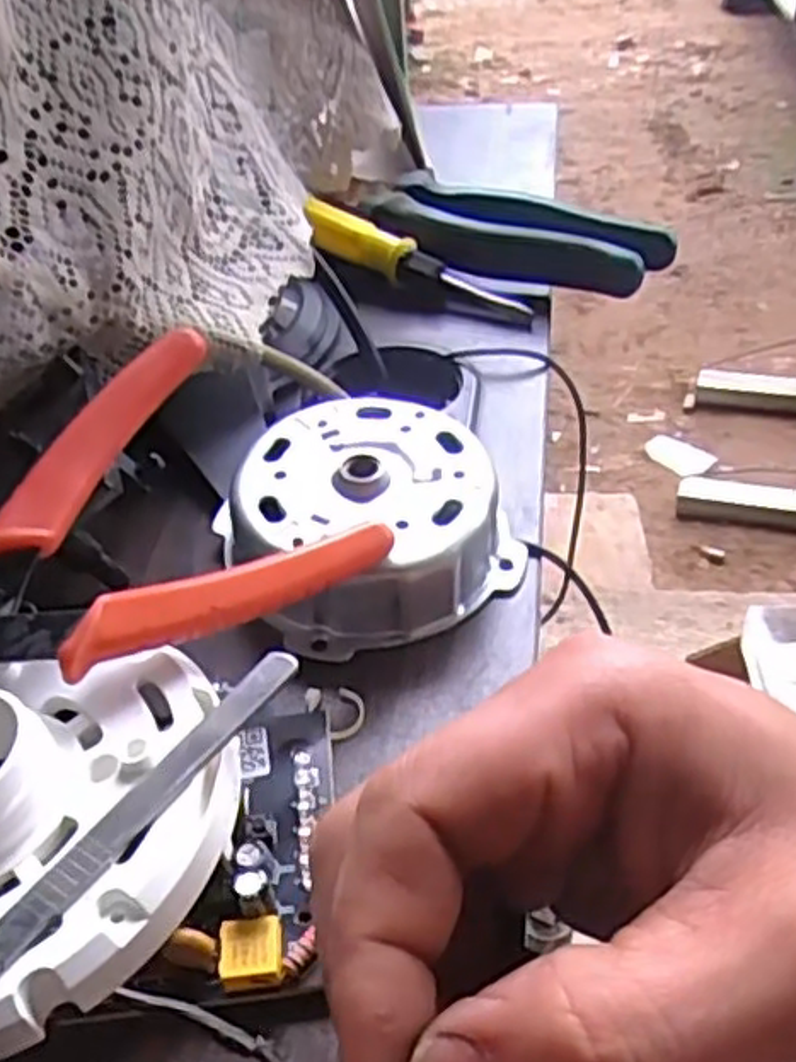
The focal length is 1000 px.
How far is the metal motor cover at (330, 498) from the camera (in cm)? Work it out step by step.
Endpoints: (224, 563), (495, 468)
Real size ≈ 8.5 cm
Size in pixels = √((495 - 224)² + (563 - 468)²) = 287 px
Distance = focal length · real size / size in pixels = 1000 · 8.5 / 287 = 29.6 cm
